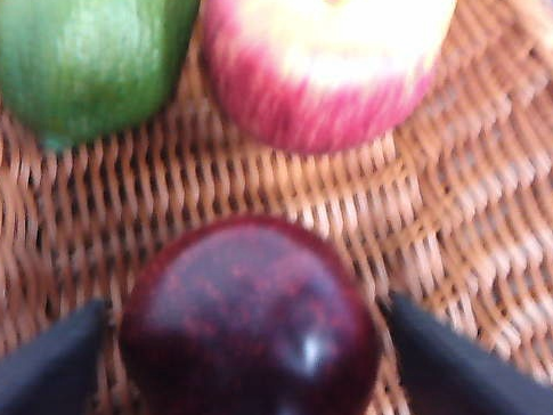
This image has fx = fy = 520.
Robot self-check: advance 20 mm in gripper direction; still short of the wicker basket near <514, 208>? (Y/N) Y
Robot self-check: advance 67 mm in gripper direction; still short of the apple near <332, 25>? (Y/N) N
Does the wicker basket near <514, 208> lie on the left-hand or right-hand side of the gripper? right
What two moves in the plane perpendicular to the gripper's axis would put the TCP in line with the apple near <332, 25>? right by 19 mm / up by 63 mm
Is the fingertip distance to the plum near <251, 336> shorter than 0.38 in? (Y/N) N
